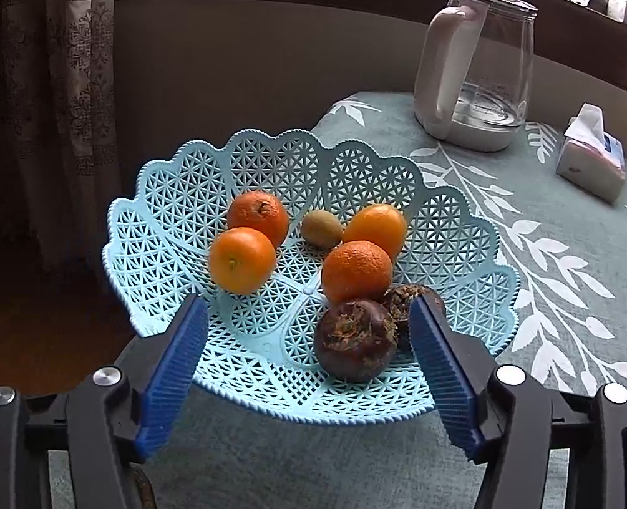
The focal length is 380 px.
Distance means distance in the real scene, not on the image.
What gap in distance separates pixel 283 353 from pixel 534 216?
0.275m

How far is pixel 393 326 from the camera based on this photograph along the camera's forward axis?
18.1 cm

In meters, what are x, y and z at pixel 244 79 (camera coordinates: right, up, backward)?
(-0.139, 0.348, -0.703)

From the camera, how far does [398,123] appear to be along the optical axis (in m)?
0.441

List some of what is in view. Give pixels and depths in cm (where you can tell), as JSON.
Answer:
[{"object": "worktop", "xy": [589, 244], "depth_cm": 30.1}, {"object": "pale blue lattice basket", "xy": [160, 231], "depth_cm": 20.7}, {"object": "glass kettle", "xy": [486, 69]}, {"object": "tissue pack", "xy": [592, 156], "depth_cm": 36.3}, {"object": "small kiwi", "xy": [320, 229], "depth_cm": 25.3}]

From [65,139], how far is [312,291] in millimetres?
842

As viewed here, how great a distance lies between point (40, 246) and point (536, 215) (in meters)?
1.222

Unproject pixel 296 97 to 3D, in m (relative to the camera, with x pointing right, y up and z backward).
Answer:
(-0.033, 0.301, -0.695)

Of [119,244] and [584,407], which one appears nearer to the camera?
[584,407]

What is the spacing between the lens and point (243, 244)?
0.632 feet

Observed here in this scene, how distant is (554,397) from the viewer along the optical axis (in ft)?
0.237

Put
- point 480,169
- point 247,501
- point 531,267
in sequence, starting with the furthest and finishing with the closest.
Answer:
point 480,169 > point 531,267 > point 247,501

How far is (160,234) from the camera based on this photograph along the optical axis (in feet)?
0.678

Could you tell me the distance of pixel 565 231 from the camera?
313 millimetres

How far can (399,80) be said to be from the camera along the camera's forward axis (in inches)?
24.22

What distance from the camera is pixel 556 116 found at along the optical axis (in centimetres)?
55.3

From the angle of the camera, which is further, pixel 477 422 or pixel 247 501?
pixel 247 501

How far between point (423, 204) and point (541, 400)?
8.16 inches
